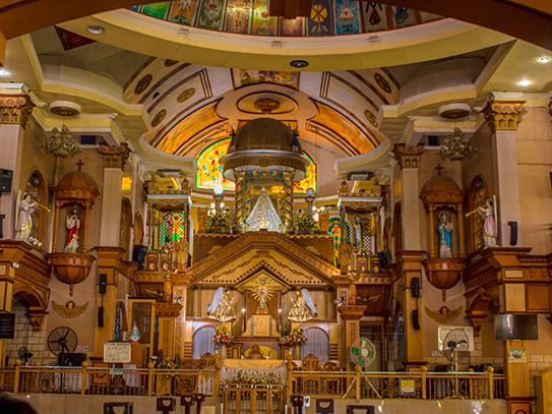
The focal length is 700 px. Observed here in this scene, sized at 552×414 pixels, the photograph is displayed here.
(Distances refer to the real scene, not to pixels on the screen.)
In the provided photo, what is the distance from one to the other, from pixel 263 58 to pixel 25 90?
6398 millimetres

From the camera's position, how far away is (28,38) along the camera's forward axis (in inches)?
655

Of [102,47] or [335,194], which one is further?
[335,194]

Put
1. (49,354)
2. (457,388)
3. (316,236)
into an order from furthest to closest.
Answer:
(316,236) → (49,354) → (457,388)

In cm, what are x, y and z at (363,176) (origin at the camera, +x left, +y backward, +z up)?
(-342, -2732, 119)

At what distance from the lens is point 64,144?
18642 mm

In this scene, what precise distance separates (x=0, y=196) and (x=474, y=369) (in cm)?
1382

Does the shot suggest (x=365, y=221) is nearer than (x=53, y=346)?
No

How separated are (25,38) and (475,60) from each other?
38.4 feet

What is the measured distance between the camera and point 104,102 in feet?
65.6

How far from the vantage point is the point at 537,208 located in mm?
17855

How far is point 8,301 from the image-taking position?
17007mm

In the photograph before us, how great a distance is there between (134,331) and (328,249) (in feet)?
27.7

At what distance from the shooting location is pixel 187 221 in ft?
94.1

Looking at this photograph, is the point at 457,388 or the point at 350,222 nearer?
the point at 457,388

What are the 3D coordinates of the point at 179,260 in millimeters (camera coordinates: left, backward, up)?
(3310, -23840, -1846)

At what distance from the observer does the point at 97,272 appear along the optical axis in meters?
21.5

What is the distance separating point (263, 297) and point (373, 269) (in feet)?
13.2

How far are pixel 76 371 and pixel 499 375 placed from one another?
1024 centimetres

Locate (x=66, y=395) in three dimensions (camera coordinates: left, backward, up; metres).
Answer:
(4.99, -16.54, -4.48)

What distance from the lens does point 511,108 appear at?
18.3m

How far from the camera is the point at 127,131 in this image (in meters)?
22.5

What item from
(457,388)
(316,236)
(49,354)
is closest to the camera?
(457,388)
